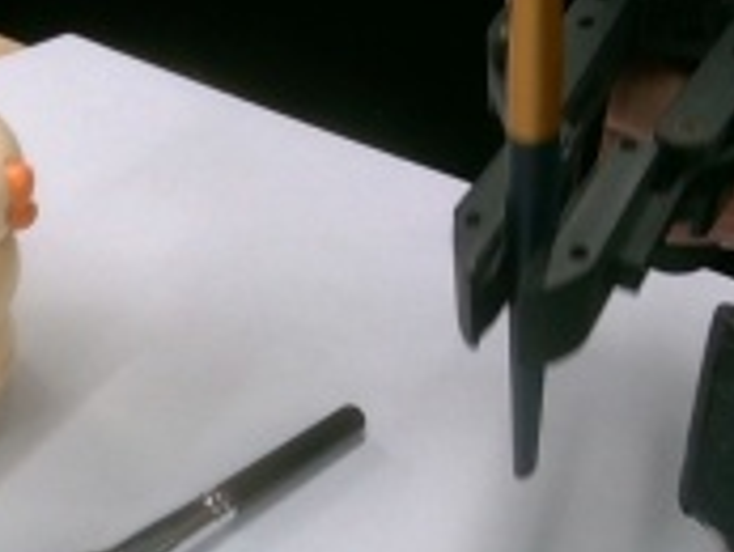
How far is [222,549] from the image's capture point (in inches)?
11.19

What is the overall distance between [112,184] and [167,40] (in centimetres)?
80.1

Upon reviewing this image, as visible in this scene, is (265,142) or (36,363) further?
(265,142)

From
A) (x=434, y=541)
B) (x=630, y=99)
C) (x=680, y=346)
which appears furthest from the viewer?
(x=680, y=346)

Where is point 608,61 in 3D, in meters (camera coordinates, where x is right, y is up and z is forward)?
(0.049, 0.046, 0.212)

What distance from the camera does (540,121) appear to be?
0.518 feet

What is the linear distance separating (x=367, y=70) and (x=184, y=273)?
699 mm

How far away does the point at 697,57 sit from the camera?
0.22 m

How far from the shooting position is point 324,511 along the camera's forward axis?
1.017 ft

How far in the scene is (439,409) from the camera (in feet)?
1.23

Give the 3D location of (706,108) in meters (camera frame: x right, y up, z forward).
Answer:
(0.060, 0.031, 0.186)

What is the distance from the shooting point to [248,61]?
3.770 feet

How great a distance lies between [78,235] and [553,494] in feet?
0.75

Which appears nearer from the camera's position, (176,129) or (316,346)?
(316,346)

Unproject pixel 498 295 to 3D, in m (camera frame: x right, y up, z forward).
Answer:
(0.022, -0.003, 0.174)

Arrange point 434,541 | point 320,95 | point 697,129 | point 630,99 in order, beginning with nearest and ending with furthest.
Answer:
point 697,129
point 630,99
point 434,541
point 320,95

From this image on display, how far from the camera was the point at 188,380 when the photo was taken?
0.35m

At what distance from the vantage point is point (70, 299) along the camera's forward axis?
1.211 feet

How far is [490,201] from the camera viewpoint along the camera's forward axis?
0.574 feet

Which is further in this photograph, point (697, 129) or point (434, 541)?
point (434, 541)

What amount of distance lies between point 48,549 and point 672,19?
21.6cm

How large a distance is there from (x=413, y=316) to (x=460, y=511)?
11.8 cm

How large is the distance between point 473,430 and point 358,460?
0.05 metres
